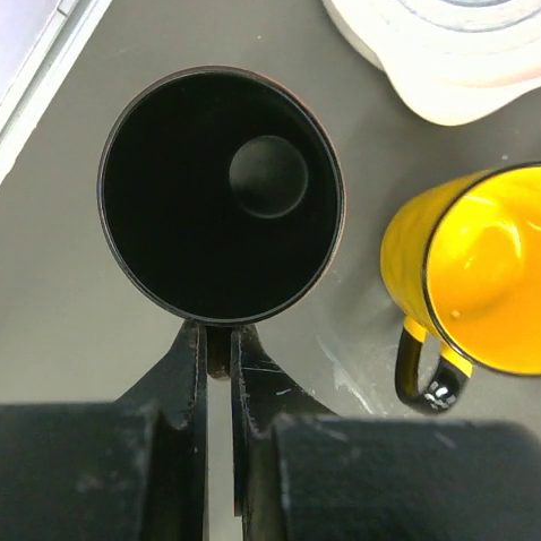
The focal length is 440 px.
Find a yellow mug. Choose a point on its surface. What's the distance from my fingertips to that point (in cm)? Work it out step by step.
Where the fingertips would meet: at (222, 327), depth ≈ 14.9 cm
Yellow mug: at (479, 251), depth ≈ 25.3 cm
Forward = object depth - fingertip depth = 25.3 - 14.9 = 10.4 cm
Right of the fingertips ≈ 14.9 cm
Down from the fingertips ≈ -3.0 cm
Total distance = √(forward² + right² + down²) = √(10.4² + 14.9² + (-3.0)²) = 18.4 cm
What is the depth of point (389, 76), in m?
0.23
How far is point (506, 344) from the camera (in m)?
0.21
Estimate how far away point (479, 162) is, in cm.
25.1
